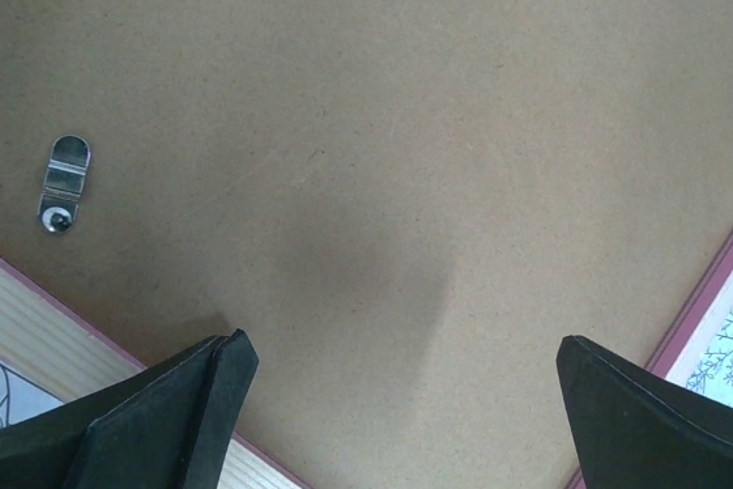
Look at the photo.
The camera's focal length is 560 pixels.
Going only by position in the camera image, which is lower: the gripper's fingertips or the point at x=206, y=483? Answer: the point at x=206, y=483
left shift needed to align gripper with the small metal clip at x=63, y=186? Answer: yes
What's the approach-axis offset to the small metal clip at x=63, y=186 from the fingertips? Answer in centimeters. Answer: 1.9 centimeters
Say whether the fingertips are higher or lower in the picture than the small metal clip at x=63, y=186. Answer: lower
